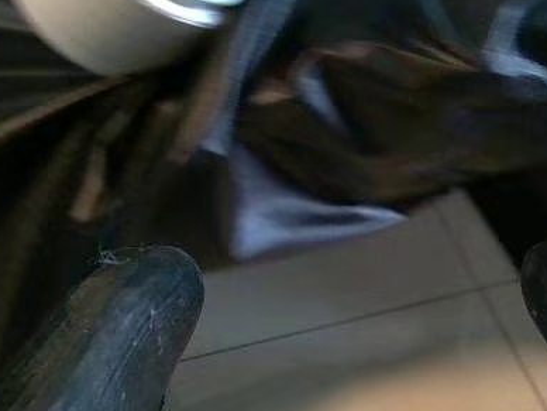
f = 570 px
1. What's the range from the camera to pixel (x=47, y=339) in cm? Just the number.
7.3
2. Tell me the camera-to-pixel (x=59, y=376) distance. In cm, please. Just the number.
6.4
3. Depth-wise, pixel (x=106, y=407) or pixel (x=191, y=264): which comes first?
pixel (x=106, y=407)
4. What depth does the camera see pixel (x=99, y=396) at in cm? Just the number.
6.5
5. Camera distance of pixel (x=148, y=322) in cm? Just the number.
7.8
